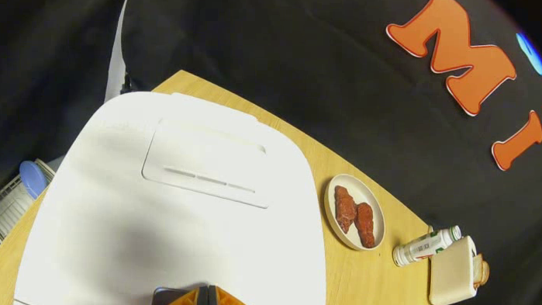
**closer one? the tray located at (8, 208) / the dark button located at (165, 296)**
the dark button

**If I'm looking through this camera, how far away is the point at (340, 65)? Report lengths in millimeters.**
642 millimeters

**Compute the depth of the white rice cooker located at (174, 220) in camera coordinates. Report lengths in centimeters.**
16.5 centimeters

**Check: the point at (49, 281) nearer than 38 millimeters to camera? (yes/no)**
no

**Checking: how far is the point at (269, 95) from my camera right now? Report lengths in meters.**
0.765 meters

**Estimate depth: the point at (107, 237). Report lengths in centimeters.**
12.9 centimeters

